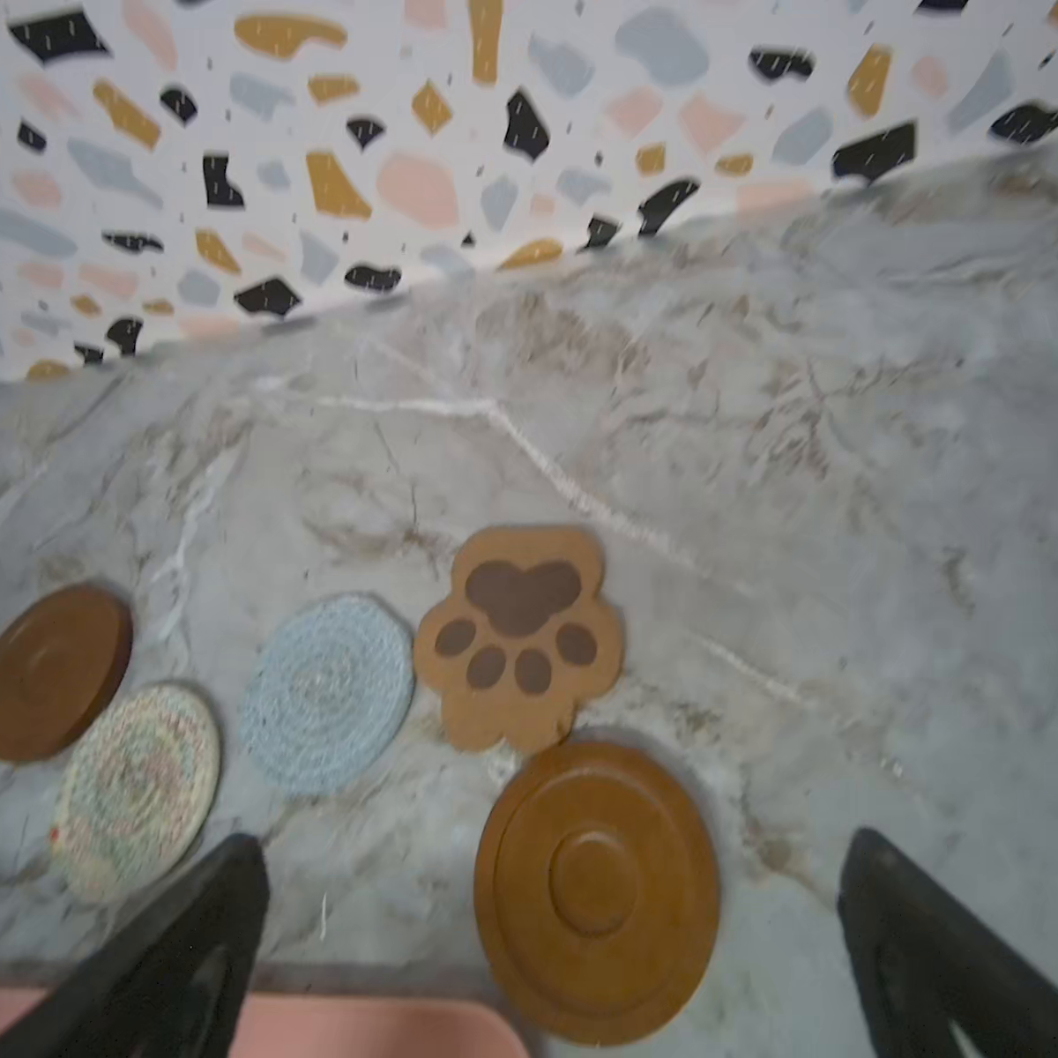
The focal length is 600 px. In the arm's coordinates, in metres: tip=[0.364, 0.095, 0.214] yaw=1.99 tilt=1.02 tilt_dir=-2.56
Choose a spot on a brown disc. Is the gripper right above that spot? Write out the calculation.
Brown disc: pixel (598, 868)
Where the gripper would land: (661, 884)
Offset right in the picture ≈ -0.028 m
Offset up in the picture ≈ 0.006 m
Picture right, in the arm's axes = (cos(yaw), sin(yaw)) = (cos(1.99), sin(1.99)) = (-0.407, 0.913)
Picture up, in the arm's axes = (-sin(yaw), cos(yaw)) = (-0.913, -0.407)
Move = offset right · picture right + offset up · picture up = -0.028 · (-0.407, 0.913) + 0.006 · (-0.913, -0.407) = (0.006, -0.028) m
New position = tip + move = (0.364, 0.095) + (0.006, -0.028) = (0.370, 0.067) m
Length of the move = √(0.006² + (-0.028)²) = 0.029 m
Lined up (within 0.02 m)? 0.029 ≥ 0.02, so no
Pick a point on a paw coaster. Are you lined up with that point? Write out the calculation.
Paw coaster: pixel (522, 641)
Where the gripper would land: (661, 884)
Offset right in the picture ≈ -0.064 m
Offset up in the picture ≈ 0.109 m
Picture right, in the arm's axes = (cos(yaw), sin(yaw)) = (cos(1.99), sin(1.99)) = (-0.407, 0.913)
Picture up, in the arm's axes = (-sin(yaw), cos(yaw)) = (-0.913, -0.407)
Move = offset right · picture right + offset up · picture up = -0.064 · (-0.407, 0.913) + 0.109 · (-0.913, -0.407) = (-0.073, -0.103) m
New position = tip + move = (0.364, 0.095) + (-0.073, -0.103) = (0.291, -0.008) m
Length of the move = √((-0.073)² + (-0.103)²) = 0.126 m
Lined up (within 0.02 m)? 0.126 ≥ 0.02, so no
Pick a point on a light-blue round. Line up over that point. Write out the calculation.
Light-blue round: pixel (328, 699)
Where the gripper would land: (661, 884)
Offset right in the picture ≈ -0.178 m
Offset up in the picture ≈ 0.088 m
Picture right, in the arm's axes = (cos(yaw), sin(yaw)) = (cos(1.99), sin(1.99)) = (-0.407, 0.913)
Picture up, in the arm's axes = (-sin(yaw), cos(yaw)) = (-0.913, -0.407)
Move = offset right · picture right + offset up · picture up = -0.178 · (-0.407, 0.913) + 0.088 · (-0.913, -0.407) = (-0.008, -0.198) m
New position = tip + move = (0.364, 0.095) + (-0.008, -0.198) = (0.356, -0.103) m
Length of the move = √((-0.008)² + (-0.198)²) = 0.198 m
Lined up before the move (within 0.02 m)? 0.198 ≥ 0.02, so no
